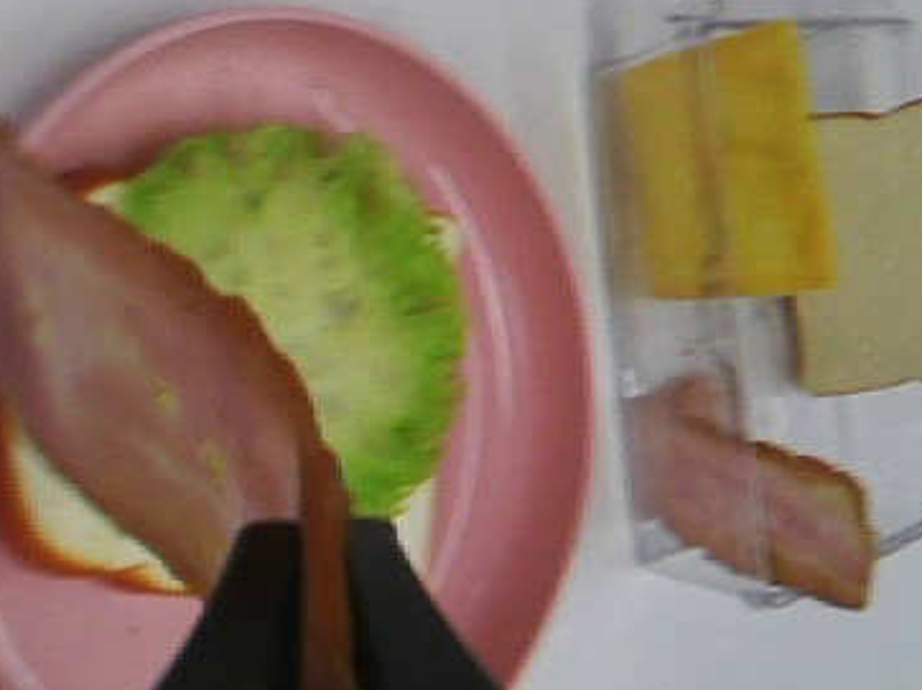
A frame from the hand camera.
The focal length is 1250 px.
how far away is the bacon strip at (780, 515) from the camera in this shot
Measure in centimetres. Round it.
38 cm, roughly.

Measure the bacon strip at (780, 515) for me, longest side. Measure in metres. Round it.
About 0.10 m.

